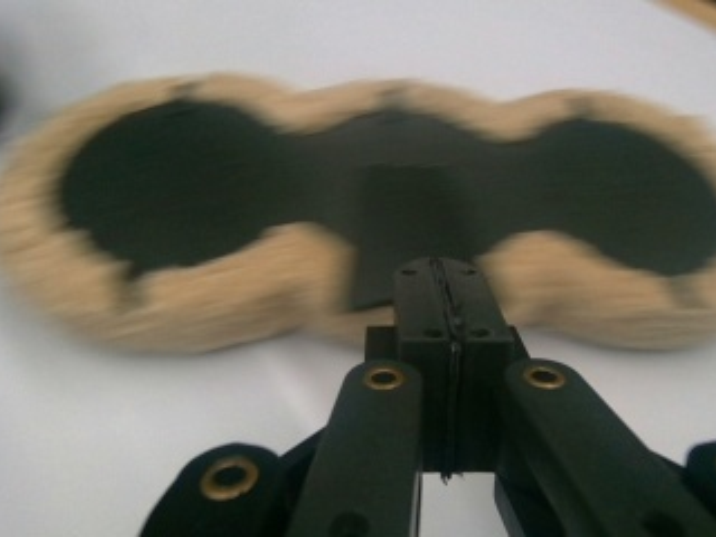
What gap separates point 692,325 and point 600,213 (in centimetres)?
5.1

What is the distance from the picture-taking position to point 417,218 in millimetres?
177

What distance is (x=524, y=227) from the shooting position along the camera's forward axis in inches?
6.89

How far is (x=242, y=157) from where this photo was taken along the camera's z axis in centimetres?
19.7

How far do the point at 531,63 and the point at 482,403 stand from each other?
277 millimetres

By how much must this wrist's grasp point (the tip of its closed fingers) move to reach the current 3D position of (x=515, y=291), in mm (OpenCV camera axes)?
(37, 2, 50)

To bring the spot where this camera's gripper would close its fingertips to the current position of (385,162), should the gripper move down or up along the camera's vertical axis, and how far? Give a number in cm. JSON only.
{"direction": "up", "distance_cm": 4.9}

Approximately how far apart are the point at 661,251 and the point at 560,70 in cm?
16.6

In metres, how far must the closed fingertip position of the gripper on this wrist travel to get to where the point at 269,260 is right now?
0.073

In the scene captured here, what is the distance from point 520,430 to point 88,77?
11.22 inches

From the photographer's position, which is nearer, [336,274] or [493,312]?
[493,312]

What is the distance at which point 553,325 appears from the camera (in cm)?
17.5

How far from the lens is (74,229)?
17.4 cm

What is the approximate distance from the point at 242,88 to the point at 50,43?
0.457 feet

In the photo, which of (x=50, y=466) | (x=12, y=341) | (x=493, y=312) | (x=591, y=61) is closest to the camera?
(x=493, y=312)

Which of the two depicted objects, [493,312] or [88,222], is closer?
[493,312]

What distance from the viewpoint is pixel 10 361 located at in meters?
0.168

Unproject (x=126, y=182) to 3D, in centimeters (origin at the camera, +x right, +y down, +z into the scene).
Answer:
(-8.6, -3.2, 18.7)

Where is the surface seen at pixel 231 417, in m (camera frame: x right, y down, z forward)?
(-0.040, 0.047, 0.157)

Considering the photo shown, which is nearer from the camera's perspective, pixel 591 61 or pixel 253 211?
pixel 253 211

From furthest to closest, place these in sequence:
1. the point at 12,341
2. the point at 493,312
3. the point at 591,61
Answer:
1. the point at 591,61
2. the point at 12,341
3. the point at 493,312

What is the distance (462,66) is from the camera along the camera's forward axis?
28.6 centimetres

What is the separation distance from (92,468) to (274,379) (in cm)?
5.7

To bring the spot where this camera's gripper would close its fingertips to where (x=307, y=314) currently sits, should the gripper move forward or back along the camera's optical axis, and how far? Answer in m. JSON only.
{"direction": "forward", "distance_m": 0.058}

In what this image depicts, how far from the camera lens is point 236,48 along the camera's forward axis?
0.284 m

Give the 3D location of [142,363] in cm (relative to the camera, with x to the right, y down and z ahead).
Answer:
(-7.2, 3.2, 16.8)

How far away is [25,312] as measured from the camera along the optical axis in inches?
7.04
